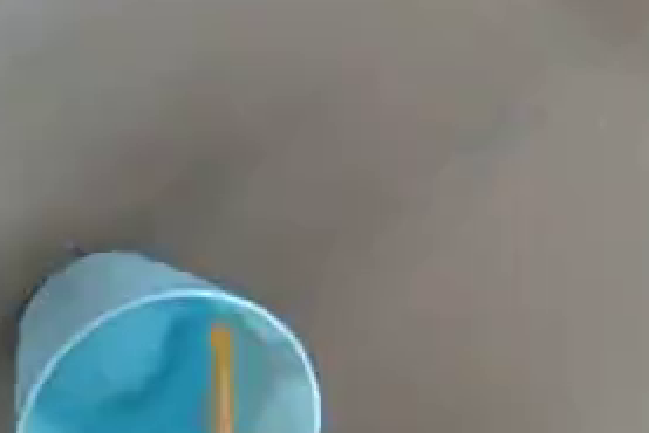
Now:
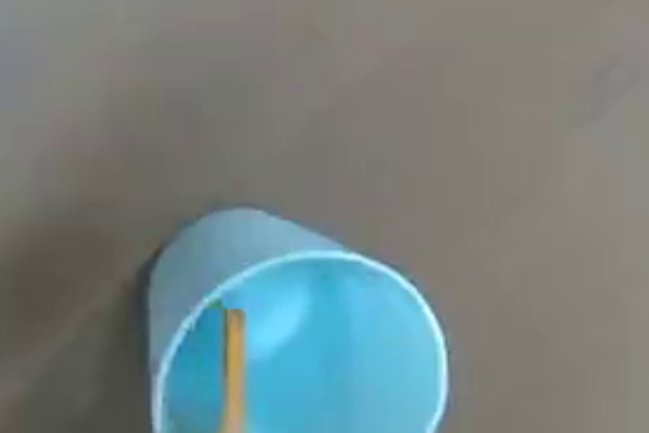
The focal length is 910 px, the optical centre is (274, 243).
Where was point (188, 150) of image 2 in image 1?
[61, 188]
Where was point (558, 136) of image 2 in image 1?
[451, 186]
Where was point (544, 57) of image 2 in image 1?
[438, 106]
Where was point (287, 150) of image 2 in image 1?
[165, 191]
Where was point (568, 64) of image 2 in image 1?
[462, 113]
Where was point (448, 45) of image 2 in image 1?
[337, 91]
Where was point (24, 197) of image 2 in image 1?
out of view
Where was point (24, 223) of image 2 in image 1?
out of view
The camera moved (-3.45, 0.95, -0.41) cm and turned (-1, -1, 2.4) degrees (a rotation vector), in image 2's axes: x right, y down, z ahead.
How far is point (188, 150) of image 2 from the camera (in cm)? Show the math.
In image 1: (61, 188)
Lens distortion: small
Corrected for the turn = (61, 188) rotated by (1, 1, -2.4) degrees = (75, 181)
Shift in x = 75 - 188 = -113 px
Pixels from centre = 75 - 274 = -199 px
Depth = (focal length × move right - pixels from centre × move ahead) / shift = (910 × (-3.45) - (-199) × (-0.41)) / (-113) = (-3139.5 - 81.59) / (-113) = -3221.09 / (-113) = 28.5 cm
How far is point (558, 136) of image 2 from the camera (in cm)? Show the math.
In image 1: (451, 186)
Lens distortion: small
Corrected for the turn = (451, 186) rotated by (1, 1, -2.4) degrees = (465, 162)
Shift in x = 465 - 558 = -93 px
Pixels from centre = 465 - 274 = 191 px
Depth = (focal length × move right - pixels from centre × move ahead) / shift = (910 × (-3.45) - 191 × (-0.41)) / (-93) = (-3139.5 - (-78.31)) / (-93) = -3061.19 / (-93) = 32.9 cm
